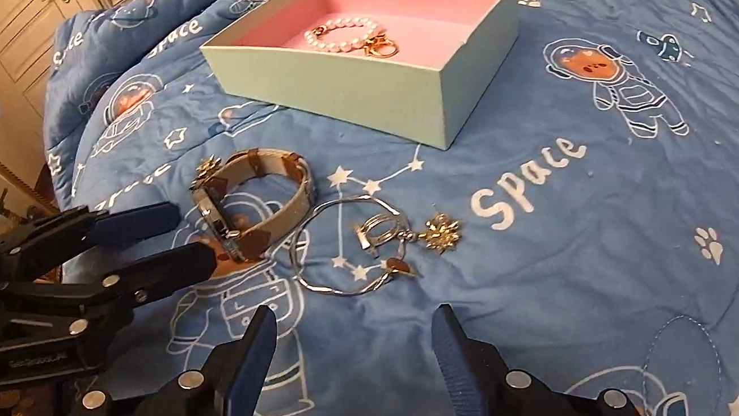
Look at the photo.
To bring the wristwatch to the middle of the view, should the image content be dragged right or left?
Answer:
Right.
If a robot asked for the item further left, in the camera's view, chose wrongly, which did it take, the gold star charm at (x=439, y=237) or the wristwatch?
Answer:
The gold star charm.
Which would need the smaller protective sleeve, the wristwatch or the gold star charm?
Answer:
The gold star charm.
